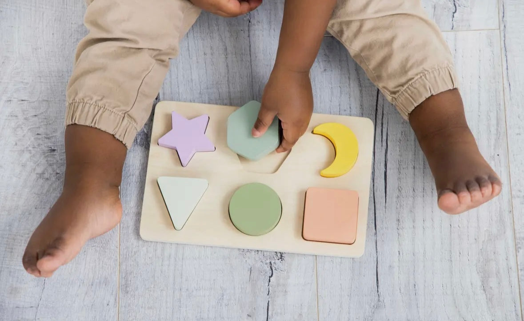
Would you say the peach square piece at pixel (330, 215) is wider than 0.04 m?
yes
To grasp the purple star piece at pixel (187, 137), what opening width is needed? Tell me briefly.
Just about 0.059 m.
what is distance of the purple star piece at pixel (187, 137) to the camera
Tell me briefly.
Roughly 0.875 m.
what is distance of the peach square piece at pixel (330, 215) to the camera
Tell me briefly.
The peach square piece at pixel (330, 215) sits about 0.853 m away.
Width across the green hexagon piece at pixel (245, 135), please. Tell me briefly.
That'd be about 0.065 m.
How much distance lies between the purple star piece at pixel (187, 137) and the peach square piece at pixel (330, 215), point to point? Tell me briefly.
I get 0.199 m.
